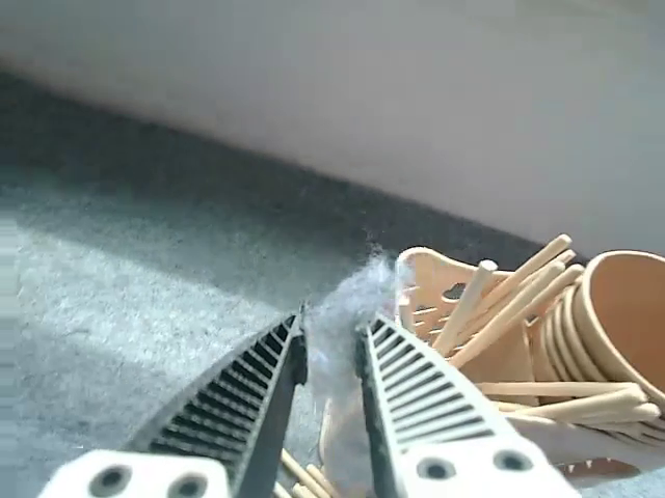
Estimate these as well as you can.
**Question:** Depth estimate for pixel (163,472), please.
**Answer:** 7.1 cm.

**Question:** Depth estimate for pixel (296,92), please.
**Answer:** 42.9 cm.

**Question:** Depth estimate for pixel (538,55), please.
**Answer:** 35.5 cm.

